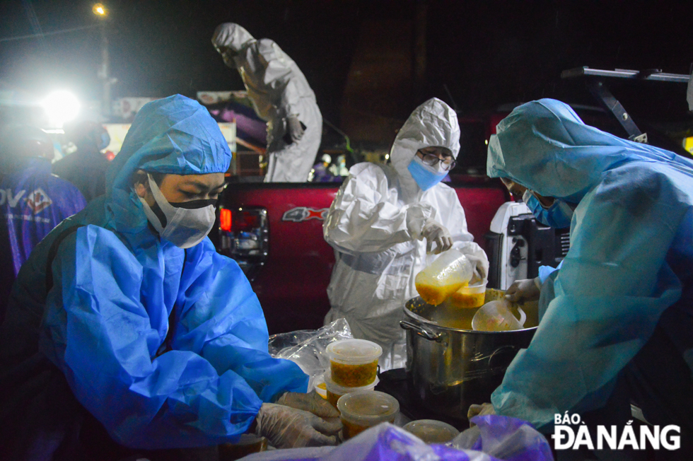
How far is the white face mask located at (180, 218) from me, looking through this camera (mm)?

1120 millimetres

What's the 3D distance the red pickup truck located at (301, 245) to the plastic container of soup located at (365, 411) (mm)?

1295 millimetres

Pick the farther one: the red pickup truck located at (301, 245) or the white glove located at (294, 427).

the red pickup truck

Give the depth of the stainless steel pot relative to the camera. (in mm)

1110 millimetres

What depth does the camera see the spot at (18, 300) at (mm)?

1033 millimetres

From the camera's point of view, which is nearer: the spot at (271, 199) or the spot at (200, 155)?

the spot at (200, 155)

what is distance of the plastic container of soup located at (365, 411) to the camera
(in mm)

997 millimetres

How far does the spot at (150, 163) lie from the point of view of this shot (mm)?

1075 millimetres

